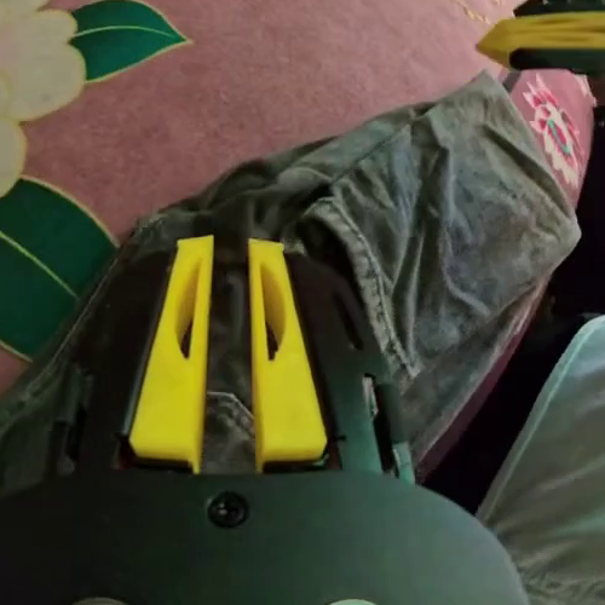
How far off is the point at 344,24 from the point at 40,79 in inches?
11.83

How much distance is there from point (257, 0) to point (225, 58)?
9.1cm

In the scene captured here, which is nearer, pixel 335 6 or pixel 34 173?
pixel 34 173

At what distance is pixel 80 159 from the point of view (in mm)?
198

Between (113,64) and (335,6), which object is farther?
(335,6)

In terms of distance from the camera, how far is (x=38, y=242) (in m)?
0.189

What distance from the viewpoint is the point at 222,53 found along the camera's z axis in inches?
9.20

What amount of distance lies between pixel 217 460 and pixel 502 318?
268 millimetres

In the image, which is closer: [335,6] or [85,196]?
[85,196]

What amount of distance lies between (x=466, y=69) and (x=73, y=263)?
1.503 ft

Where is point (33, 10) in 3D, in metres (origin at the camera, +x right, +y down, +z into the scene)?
(-0.246, -0.275, 0.170)

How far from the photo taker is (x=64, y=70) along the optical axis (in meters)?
0.188

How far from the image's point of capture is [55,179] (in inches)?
7.53

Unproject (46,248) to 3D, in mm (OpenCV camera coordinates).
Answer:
(-179, -33, 192)

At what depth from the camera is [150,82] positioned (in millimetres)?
214

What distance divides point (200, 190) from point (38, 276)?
13.6 cm

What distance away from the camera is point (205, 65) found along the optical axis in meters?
0.229

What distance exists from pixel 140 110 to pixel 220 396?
0.221 m

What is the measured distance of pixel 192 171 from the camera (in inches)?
8.93

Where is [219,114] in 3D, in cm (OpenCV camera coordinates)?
(-6.1, -14.7, 23.3)

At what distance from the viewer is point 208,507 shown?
51mm
